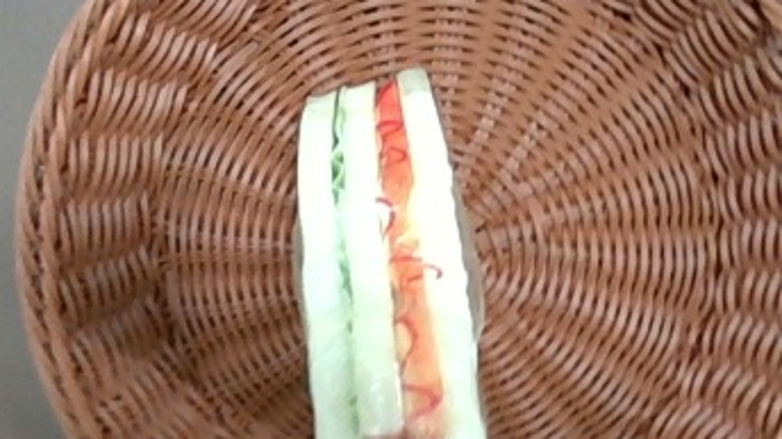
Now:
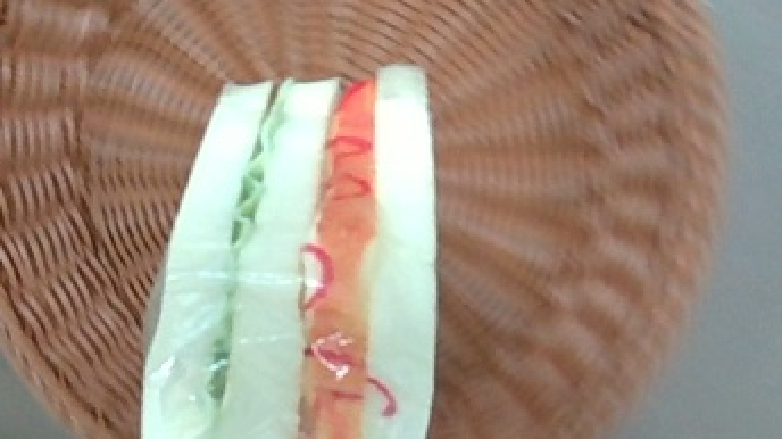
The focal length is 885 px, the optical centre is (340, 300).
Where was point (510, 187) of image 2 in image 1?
[627, 262]
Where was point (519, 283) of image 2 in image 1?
[638, 363]
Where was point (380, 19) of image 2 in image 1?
[486, 87]
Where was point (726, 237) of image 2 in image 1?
out of view
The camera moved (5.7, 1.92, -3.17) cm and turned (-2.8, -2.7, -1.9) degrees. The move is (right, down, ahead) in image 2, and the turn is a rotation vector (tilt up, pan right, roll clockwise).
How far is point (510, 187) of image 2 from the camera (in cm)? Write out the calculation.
In image 1: (627, 262)
Lens distortion: small
With the camera's turn undone = (627, 262) rotated by (2.8, 2.7, 1.9) degrees = (677, 228)
Shift in x = 677 − 510 = 167 px
Pixels from centre = 677 − 340 = 337 px
Depth = (focal length × move right − pixels from centre × move ahead) / shift = (885 × 5.7 − 337 × (-3.17)) / 167 = (5044.5 − (-1068.29)) / 167 = 6112.79 / 167 = 36.6 cm
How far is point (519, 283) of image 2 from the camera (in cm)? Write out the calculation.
In image 1: (638, 363)
Lens distortion: small
With the camera's turn undone = (638, 363) rotated by (2.8, 2.7, 1.9) degrees = (683, 331)
Shift in x = 683 − 519 = 164 px
Pixels from centre = 683 − 340 = 343 px
Depth = (focal length × move right − pixels from centre × move ahead) / shift = (885 × 5.7 − 343 × (-3.17)) / 164 = (5044.5 − (-1087.31)) / 164 = 6131.81 / 164 = 37.4 cm
